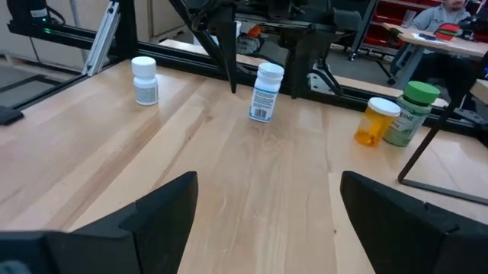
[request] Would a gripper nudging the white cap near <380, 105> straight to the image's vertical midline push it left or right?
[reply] left
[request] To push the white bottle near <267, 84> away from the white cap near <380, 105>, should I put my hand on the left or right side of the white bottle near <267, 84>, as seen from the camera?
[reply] right
